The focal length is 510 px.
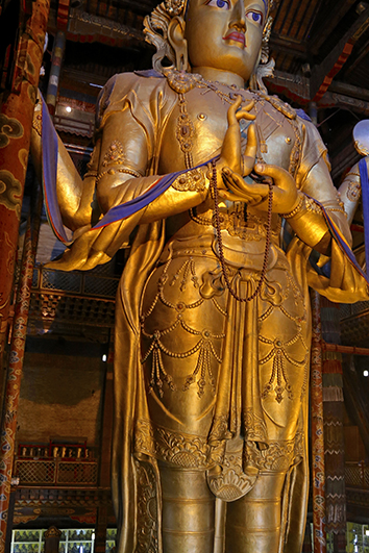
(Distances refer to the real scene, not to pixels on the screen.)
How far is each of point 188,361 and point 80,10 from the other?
5.66 m

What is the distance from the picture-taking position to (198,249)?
3.19 m

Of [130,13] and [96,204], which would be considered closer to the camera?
[96,204]

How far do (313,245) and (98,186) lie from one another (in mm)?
1370

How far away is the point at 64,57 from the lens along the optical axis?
8939 mm

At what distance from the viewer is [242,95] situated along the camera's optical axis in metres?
3.65

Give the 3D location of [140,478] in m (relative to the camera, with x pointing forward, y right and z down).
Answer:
(2.89, -0.26, 1.21)

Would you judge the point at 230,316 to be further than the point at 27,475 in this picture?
No

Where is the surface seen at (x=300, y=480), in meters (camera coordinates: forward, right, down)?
(3.19, 0.76, 1.33)

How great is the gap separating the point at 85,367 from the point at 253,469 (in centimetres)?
941

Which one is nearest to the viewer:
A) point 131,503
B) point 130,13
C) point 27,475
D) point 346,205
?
point 131,503

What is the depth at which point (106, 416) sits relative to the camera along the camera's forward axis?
10.4 meters

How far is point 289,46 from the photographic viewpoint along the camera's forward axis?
6666mm

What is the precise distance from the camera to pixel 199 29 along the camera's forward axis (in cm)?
379

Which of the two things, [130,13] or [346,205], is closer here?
[346,205]

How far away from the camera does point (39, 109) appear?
2.90 meters

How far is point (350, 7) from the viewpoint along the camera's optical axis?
253 inches

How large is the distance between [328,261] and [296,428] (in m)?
1.16

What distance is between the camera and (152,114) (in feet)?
11.4

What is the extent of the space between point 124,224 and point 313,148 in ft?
5.34

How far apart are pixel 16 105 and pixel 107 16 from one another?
18.1 feet

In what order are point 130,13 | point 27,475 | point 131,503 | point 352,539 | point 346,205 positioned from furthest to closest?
point 352,539 > point 27,475 > point 130,13 > point 346,205 > point 131,503

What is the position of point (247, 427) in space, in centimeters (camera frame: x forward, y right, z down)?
(285, 36, 87)
